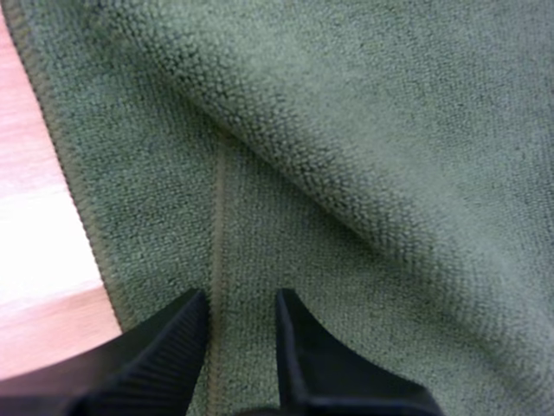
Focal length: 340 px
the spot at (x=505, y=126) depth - 0.135 meters.
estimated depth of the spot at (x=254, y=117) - 0.104 meters.
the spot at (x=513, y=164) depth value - 0.138 meters.
